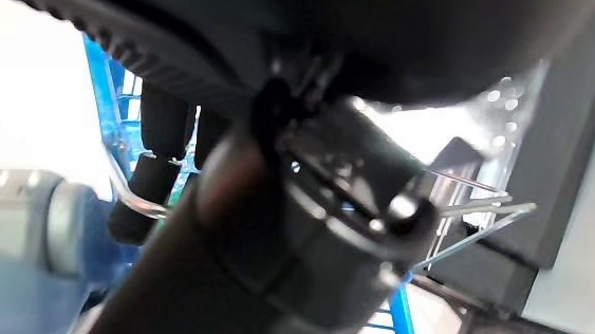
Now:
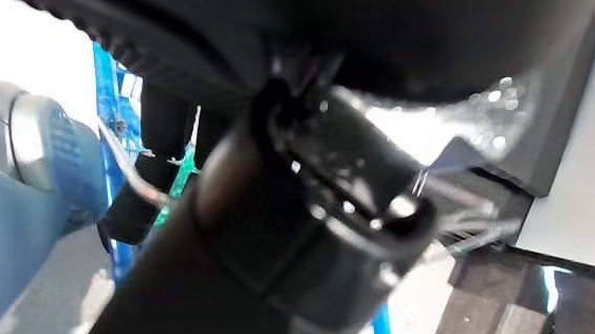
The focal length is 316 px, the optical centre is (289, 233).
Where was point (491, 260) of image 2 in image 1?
[497, 323]
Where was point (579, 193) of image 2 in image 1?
[582, 269]
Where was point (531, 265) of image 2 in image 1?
[537, 332]
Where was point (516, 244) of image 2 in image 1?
[522, 314]
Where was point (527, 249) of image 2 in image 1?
[533, 321]
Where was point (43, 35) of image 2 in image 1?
[93, 111]
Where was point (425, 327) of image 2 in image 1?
out of view
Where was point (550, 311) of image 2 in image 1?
out of view
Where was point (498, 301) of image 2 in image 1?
out of view
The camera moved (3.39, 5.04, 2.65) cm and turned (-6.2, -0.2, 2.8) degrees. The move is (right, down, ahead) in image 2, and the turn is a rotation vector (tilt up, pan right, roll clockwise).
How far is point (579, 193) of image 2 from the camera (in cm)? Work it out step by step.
Match in image 1: (582, 269)
Lens distortion: small
Corrected for the turn = (582, 269) rotated by (6.2, 0.2, -2.8) degrees = (583, 220)
Disparity in y = 220 - 193 = 27 px
Pixels from centre = 220 - 233 = -13 px
Depth = (focal length * move down - pixels from centre * move ahead) / disparity = (316 * 5.04 - (-13) * 2.65) / 27 = (1592.64 - (-34.45)) / 27 = 1627.09 / 27 = 60.3 cm
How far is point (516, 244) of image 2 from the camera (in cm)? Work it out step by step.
Match in image 1: (522, 314)
Lens distortion: small
Corrected for the turn = (522, 314) rotated by (6.2, 0.2, -2.8) degrees = (522, 267)
Disparity in y = 267 - 244 = 23 px
Pixels from centre = 267 - 233 = 34 px
Depth = (focal length * move down - pixels from centre * move ahead) / disparity = (316 * 5.04 - 34 * 2.65) / 23 = (1592.64 - 90.1) / 23 = 1502.54 / 23 = 65.3 cm
